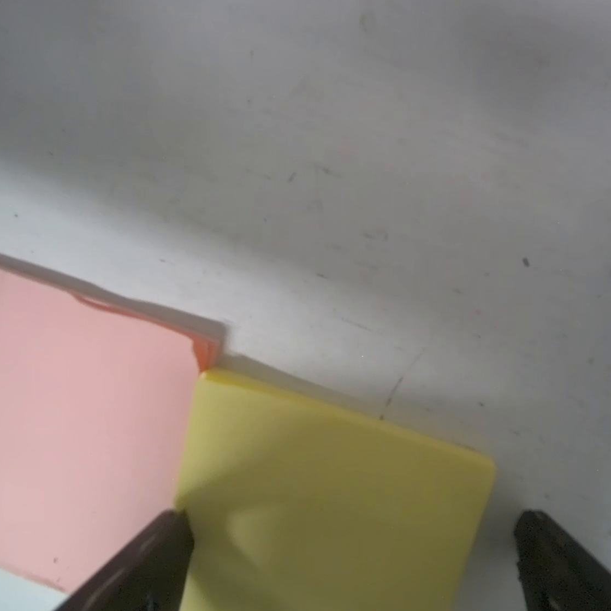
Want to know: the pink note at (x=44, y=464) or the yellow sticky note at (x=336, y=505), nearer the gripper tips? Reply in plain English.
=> The yellow sticky note is the closer one.
